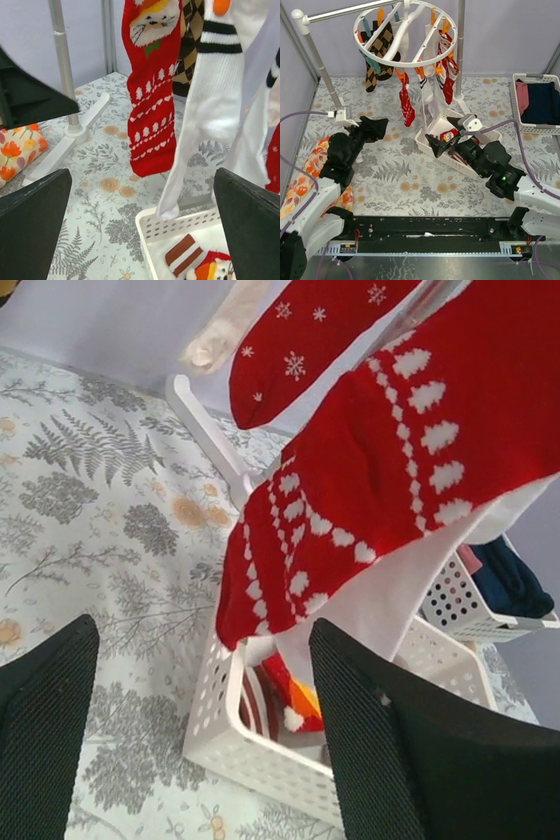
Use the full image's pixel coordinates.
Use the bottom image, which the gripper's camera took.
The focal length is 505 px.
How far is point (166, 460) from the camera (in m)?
0.562
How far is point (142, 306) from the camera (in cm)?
54.1
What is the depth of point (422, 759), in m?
0.073
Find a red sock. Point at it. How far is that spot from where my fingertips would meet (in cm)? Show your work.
Where the fingertips would meet: at (206, 628), depth: about 14.9 cm
Red sock: at (394, 477), depth: about 19.4 cm
Forward = object depth - fingertip depth = 19.4 - 14.9 = 4.5 cm
Right of the fingertips: about 7.2 cm
Down from the fingertips: about -5.2 cm
Distance = sqrt(forward^2 + right^2 + down^2) = sqrt(4.5^2 + 7.2^2 + (-5.2)^2) = 10.0 cm
